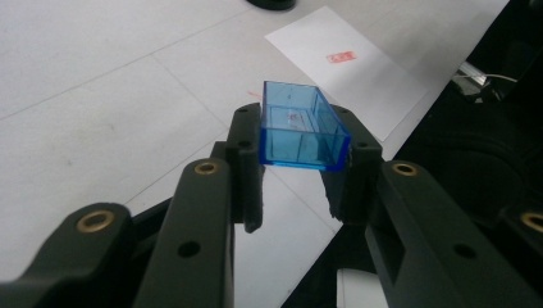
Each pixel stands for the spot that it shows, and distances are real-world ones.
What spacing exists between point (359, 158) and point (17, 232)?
6.86 inches

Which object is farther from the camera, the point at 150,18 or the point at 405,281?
the point at 150,18

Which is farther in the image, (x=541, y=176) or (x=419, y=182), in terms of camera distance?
(x=541, y=176)

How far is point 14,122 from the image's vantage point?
17.0 centimetres

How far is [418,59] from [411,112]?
87 millimetres

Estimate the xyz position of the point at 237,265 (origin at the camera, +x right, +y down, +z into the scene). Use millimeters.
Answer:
(-19, 66, 164)

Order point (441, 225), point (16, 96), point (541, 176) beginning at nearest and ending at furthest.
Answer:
point (441, 225), point (16, 96), point (541, 176)

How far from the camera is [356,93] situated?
262 mm

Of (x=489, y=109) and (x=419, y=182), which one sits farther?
(x=489, y=109)

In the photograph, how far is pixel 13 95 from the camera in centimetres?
17.8

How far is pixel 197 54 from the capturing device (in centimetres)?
23.6

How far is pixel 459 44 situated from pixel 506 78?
0.589m

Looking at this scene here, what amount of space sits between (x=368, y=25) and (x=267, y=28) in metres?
0.130

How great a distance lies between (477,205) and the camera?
23.0 cm

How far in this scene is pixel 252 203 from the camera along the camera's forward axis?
8.8cm

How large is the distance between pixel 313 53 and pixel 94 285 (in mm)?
268

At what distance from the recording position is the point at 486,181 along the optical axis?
0.233 m

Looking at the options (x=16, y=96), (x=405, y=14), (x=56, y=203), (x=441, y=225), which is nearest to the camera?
(x=441, y=225)

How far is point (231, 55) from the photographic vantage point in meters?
0.245

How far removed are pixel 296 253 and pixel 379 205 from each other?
0.106 m

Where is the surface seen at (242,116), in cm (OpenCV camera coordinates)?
(-1.0, -1.4, 10.5)

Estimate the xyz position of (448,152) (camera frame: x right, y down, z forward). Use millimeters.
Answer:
(171, -1, 263)

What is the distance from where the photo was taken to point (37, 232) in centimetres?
14.6
